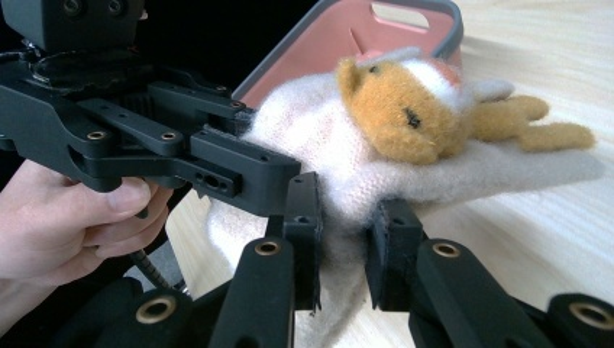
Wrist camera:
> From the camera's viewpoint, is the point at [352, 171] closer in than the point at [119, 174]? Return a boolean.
true
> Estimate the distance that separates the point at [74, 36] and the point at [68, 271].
about 12.6 centimetres
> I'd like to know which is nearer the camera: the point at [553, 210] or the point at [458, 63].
the point at [553, 210]
